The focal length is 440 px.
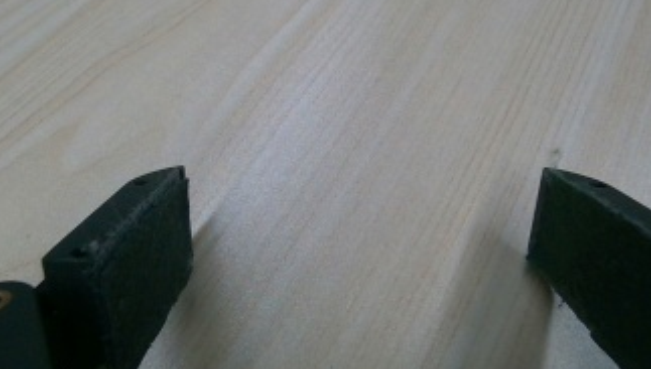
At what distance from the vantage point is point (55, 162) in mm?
114

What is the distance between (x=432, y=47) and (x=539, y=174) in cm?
4.9

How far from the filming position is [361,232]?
4.20 inches

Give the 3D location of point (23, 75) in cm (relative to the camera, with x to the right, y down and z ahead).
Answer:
(-8.9, -3.2, 12.6)

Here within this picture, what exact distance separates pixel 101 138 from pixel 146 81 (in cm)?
2.1

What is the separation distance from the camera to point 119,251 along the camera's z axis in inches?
2.53

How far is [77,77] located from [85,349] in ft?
0.30

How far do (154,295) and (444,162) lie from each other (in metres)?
0.08

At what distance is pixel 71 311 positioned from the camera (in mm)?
61

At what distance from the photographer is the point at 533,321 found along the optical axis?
0.10 metres

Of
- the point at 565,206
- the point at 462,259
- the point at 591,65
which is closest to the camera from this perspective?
the point at 565,206

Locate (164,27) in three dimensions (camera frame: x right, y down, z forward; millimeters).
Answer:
(-51, -50, 135)

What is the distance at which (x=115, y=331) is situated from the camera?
0.209ft

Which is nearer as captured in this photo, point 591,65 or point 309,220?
point 309,220

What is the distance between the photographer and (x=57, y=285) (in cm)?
6.0

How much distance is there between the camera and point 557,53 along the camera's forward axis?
0.13 metres

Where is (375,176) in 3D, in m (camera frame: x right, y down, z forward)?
(0.013, -0.002, 0.113)

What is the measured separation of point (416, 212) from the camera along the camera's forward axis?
0.357ft

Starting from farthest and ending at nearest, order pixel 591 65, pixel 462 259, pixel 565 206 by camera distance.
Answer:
pixel 591 65, pixel 462 259, pixel 565 206

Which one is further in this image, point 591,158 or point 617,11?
point 617,11

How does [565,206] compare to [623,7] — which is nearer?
[565,206]

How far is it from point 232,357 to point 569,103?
0.365 ft

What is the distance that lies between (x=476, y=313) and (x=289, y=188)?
0.173ft
